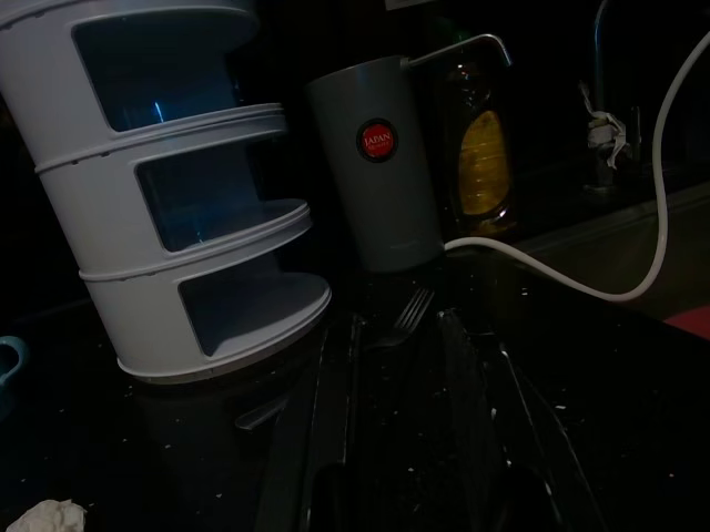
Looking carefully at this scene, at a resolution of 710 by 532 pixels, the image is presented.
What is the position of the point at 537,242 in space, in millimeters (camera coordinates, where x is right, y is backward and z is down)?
(247, -618, -30)

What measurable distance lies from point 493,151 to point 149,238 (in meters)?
0.459

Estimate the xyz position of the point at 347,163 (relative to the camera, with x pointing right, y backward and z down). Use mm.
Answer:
(-12, -525, -117)

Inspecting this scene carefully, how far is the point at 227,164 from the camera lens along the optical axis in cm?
54.9

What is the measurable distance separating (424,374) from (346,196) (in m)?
0.275

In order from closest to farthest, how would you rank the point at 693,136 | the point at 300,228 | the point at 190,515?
1. the point at 190,515
2. the point at 300,228
3. the point at 693,136

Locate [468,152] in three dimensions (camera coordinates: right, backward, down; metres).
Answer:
(0.153, -0.621, -0.154)

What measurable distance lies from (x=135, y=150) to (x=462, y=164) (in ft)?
1.387

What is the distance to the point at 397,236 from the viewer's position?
0.546 m

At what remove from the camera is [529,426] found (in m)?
0.069

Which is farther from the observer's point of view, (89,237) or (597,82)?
(597,82)

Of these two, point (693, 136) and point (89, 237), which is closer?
point (89, 237)

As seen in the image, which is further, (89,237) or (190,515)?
(89,237)

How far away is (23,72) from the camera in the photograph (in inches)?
13.44

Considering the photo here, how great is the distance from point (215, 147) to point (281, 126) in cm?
8.3

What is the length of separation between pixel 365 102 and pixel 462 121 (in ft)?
0.573

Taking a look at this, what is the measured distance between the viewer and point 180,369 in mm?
405

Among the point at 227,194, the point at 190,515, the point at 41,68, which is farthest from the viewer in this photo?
the point at 227,194

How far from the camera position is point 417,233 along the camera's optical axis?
0.551 meters

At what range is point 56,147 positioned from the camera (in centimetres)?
35.5

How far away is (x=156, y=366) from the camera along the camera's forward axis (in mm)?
409

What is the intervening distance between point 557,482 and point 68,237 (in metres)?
0.446

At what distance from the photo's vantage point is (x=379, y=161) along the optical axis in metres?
0.514
